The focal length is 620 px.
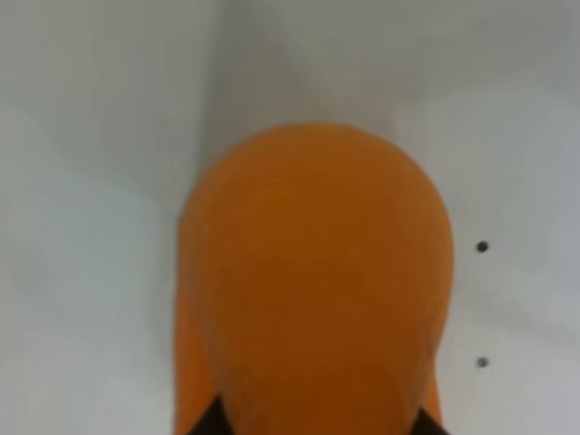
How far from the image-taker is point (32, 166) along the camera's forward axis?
0.500 ft

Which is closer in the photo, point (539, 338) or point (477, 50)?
point (477, 50)

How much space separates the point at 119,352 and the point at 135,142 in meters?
0.06

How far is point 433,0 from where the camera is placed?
135mm

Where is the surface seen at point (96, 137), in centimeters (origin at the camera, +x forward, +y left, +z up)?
(14.9, 4.6, 1.9)

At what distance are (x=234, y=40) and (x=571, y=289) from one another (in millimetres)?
100

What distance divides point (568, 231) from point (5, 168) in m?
0.14

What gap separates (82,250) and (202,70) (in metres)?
0.06

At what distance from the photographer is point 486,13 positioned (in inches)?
5.29

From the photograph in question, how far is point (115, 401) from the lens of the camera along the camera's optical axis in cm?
17.2

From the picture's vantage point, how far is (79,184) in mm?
153

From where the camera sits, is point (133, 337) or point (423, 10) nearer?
point (423, 10)

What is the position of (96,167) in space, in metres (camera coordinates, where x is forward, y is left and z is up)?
(0.151, 0.047, 0.012)

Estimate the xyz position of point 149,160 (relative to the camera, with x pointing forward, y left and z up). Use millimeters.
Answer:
(149, 34, 14)

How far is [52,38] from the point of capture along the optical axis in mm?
143

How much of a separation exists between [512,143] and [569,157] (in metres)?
0.01

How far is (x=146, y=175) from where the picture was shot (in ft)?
0.49

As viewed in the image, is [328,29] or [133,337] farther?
[133,337]

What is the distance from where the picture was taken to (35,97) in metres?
0.15

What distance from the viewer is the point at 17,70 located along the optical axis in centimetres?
14.6
